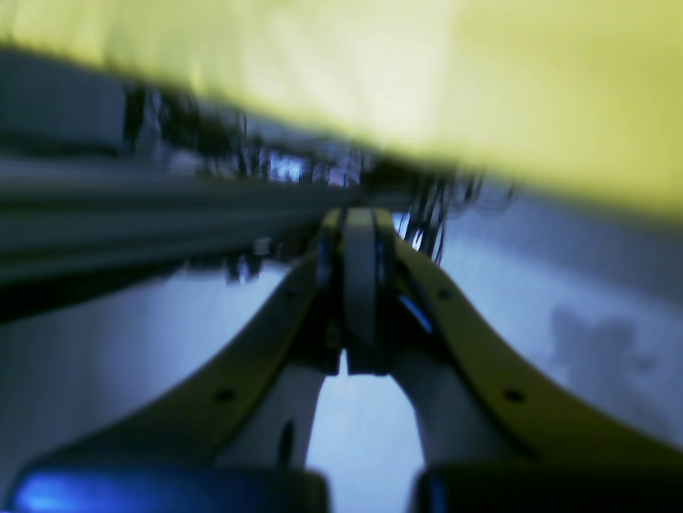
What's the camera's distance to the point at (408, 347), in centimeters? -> around 9.1 cm
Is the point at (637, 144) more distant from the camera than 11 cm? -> yes
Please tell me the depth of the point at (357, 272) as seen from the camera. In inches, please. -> around 3.6 in
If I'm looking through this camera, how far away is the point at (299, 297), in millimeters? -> around 86 mm
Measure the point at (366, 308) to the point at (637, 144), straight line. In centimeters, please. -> around 16.0 cm
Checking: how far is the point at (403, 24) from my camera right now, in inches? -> around 7.8 in
